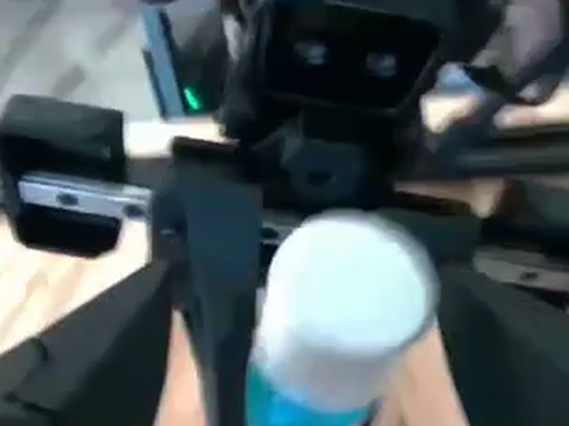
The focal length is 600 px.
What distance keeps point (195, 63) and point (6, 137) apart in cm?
166.3

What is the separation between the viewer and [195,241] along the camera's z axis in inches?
5.98

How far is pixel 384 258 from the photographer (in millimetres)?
87

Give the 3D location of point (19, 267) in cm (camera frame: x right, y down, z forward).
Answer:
(-26.7, 5.5, 59.0)

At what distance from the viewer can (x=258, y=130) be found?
176mm

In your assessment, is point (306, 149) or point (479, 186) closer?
point (306, 149)

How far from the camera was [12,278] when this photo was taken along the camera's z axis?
0.576m

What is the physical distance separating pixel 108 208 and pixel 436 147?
469 mm

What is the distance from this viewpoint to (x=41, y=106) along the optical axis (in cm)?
16.7

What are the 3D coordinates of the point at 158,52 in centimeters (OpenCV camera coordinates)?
(-36.8, -46.5, 170.9)

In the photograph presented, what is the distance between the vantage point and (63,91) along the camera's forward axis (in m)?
3.320

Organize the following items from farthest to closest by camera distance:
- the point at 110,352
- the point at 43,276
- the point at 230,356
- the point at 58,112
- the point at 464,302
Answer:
the point at 43,276 > the point at 58,112 > the point at 230,356 > the point at 464,302 > the point at 110,352

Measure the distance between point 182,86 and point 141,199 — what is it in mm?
1652

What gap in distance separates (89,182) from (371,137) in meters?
0.082

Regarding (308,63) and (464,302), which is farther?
(308,63)

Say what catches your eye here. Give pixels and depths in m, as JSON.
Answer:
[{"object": "white cap", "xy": [347, 299], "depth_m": 0.084}]

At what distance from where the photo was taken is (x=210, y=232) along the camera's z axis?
0.503ft

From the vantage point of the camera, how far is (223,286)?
0.150 meters
